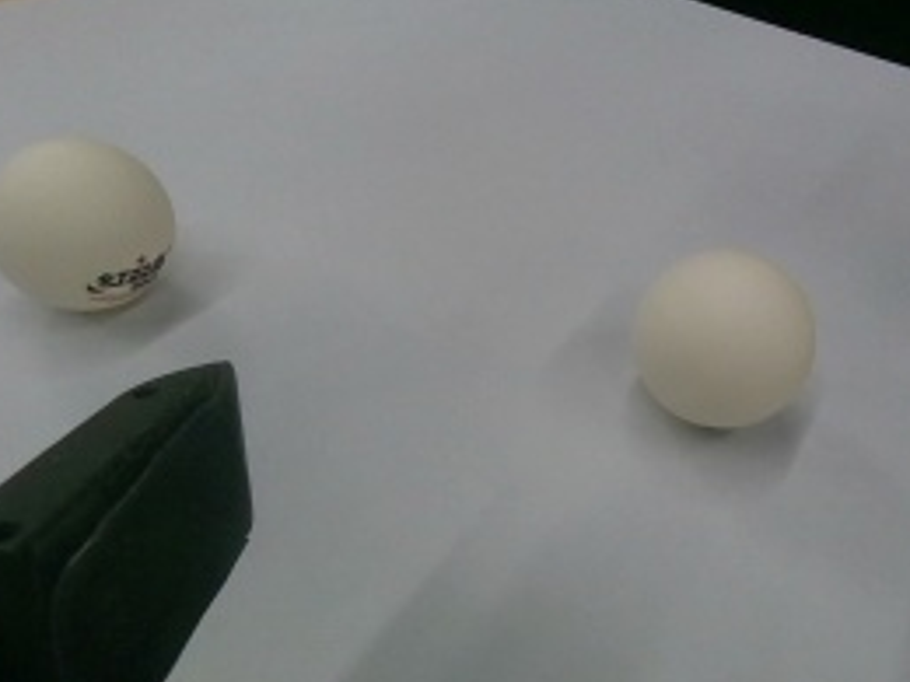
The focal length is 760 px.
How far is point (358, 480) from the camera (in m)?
0.158
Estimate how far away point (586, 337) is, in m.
0.199
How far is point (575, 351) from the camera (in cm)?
19.5
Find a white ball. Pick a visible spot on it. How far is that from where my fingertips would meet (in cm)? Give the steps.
Where the fingertips would meet: at (586, 393), depth ≈ 11.4 cm
White ball: at (75, 211), depth ≈ 16.3 cm
Ahead = object depth − fingertip depth = 16.3 − 11.4 = 4.9 cm
Right of the fingertips ≈ -10.6 cm
Down from the fingertips ≈ -3.6 cm
Distance = √(ahead² + right² + down²) = √(4.9² + (-10.6)² + (-3.6)²) = 12.2 cm
